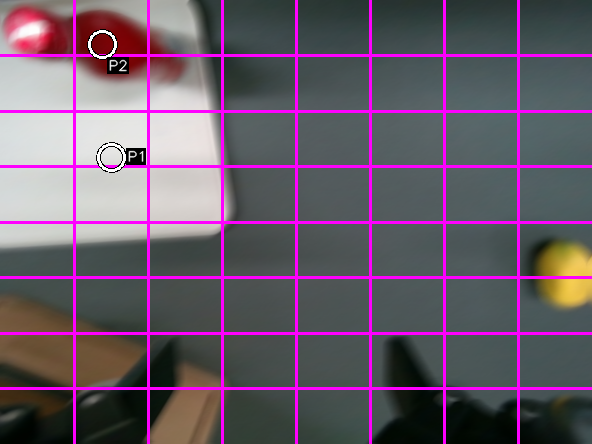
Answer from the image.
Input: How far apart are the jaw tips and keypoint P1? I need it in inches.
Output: 14.3 in
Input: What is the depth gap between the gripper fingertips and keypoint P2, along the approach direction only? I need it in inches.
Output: 3.9 in
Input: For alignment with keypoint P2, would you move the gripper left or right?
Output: Left
